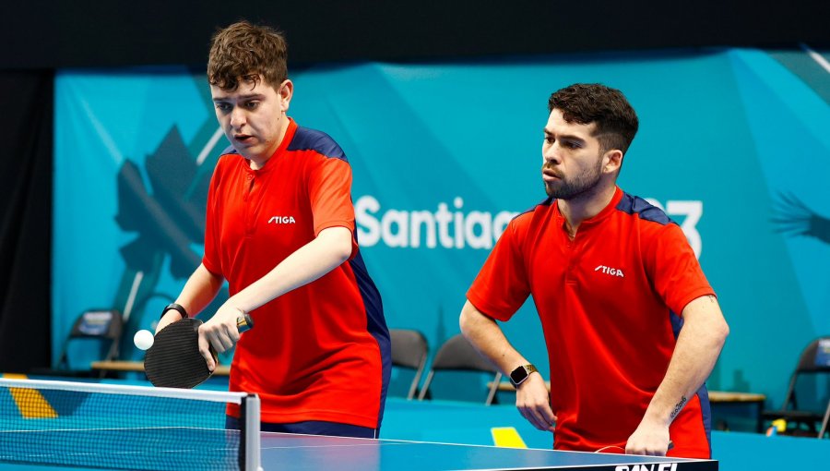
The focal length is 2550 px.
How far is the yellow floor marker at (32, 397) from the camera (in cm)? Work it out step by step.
Edge pixels: (6, 374), (42, 418)
True size parallel to the image plane ≈ 26.7 cm
Size in the image = √((42 - 6)² + (418 - 374)²) = 57 px
Depth = focal length × true size / size in the image = 2550 × 26.7 / 57 = 1194.5 cm
